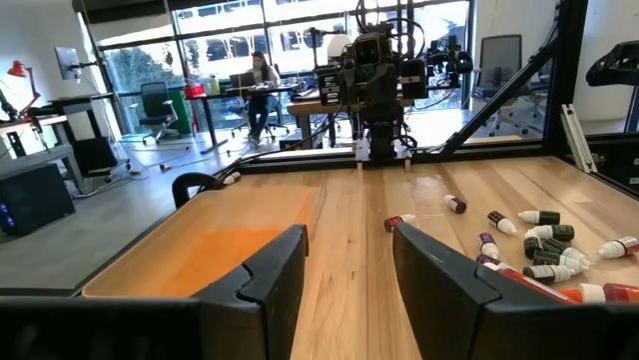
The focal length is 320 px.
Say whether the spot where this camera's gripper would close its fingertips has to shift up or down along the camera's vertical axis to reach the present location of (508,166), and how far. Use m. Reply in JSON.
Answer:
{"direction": "up", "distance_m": 0.053}

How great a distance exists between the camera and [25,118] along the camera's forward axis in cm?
288.7

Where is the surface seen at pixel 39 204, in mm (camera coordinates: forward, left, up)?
(2654, 2342, -175)

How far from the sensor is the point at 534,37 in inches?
134.01

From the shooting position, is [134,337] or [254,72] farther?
[254,72]

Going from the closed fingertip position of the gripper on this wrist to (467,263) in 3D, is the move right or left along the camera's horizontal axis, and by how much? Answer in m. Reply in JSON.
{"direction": "right", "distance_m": 0.023}

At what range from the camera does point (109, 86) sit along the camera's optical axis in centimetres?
420.0

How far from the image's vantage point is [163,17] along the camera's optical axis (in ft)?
13.78

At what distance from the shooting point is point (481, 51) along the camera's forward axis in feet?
11.18

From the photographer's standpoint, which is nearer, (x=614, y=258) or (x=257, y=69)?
(x=614, y=258)

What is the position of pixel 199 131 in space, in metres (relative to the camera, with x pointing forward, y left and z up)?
(4.725, 1.791, 0.758)

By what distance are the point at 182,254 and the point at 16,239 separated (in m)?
3.03

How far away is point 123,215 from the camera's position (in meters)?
2.77

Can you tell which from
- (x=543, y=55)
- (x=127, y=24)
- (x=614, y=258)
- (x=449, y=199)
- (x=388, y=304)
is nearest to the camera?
(x=388, y=304)

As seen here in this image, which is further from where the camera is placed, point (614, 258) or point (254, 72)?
point (254, 72)

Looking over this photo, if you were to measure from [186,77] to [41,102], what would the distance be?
5.382ft

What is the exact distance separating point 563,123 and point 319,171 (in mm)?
512

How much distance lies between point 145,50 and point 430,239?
17.101ft

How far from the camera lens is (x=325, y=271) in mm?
401

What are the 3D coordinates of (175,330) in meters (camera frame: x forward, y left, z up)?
(0.035, 0.016, -0.016)

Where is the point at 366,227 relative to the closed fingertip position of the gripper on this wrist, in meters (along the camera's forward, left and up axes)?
(0.381, -0.059, -0.048)

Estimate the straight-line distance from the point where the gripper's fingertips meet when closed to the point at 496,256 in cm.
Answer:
32.9

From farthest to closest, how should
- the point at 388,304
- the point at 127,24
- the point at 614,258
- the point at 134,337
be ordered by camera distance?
1. the point at 127,24
2. the point at 614,258
3. the point at 388,304
4. the point at 134,337

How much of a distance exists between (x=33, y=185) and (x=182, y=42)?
253.0 cm

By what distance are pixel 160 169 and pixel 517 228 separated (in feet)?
13.50

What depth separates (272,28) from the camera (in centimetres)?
393.6

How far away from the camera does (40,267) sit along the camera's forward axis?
208.6cm
